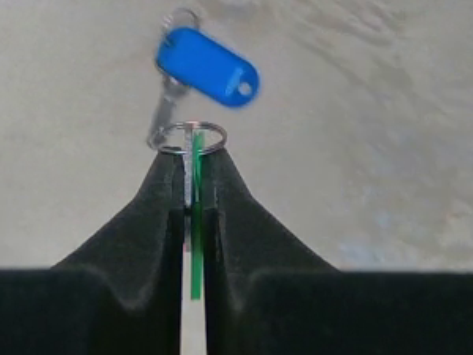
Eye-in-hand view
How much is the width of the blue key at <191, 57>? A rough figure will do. Around 22 mm
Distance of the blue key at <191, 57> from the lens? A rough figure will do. Around 272 mm
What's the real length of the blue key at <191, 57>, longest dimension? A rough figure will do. Around 48 mm
